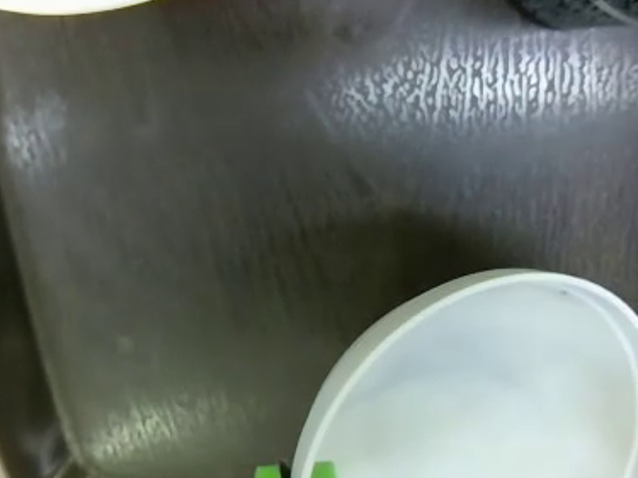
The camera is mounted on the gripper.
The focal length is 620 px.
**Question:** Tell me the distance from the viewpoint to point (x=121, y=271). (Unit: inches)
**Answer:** 8.1 inches.

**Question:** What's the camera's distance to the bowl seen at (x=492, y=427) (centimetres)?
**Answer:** 16.3 centimetres.

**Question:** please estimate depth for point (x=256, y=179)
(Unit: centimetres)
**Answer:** 20.2 centimetres.

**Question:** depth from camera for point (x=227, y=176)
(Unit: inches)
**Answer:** 7.9 inches.

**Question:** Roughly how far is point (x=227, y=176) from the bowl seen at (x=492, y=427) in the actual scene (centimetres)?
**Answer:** 11.4 centimetres.

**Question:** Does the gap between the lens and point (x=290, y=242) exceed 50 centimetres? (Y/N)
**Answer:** N.

